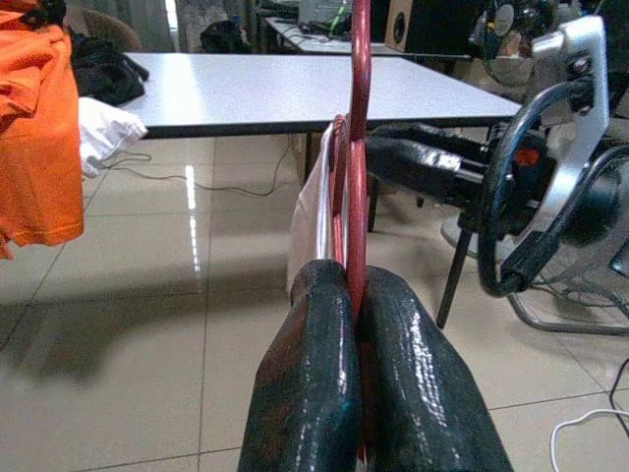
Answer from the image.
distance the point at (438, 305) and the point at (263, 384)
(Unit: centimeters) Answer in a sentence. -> The actual distance between the point at (438, 305) and the point at (263, 384) is close to 135.1 centimetres.
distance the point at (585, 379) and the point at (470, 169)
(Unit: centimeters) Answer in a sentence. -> The actual distance between the point at (585, 379) and the point at (470, 169) is close to 125.2 centimetres.
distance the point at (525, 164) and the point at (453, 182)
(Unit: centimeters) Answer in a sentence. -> The actual distance between the point at (525, 164) and the point at (453, 182) is close to 3.1 centimetres.
